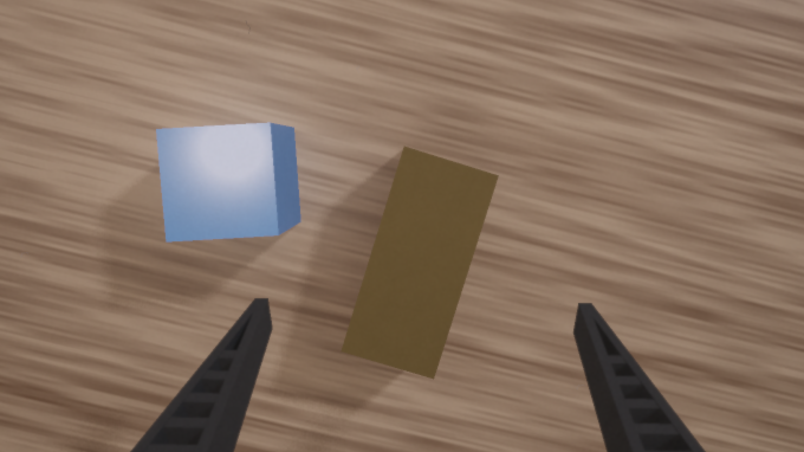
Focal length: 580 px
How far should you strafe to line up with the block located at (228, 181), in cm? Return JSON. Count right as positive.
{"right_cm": -5.5}
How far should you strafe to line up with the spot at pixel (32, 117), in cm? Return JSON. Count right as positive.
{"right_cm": -12.9}
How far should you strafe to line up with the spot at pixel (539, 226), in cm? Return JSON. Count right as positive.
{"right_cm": 3.9}
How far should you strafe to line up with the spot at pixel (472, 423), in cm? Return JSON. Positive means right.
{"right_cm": 1.6}
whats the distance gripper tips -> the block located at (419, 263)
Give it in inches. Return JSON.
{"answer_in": 1.6}
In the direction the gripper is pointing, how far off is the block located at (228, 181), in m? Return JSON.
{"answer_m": 0.043}
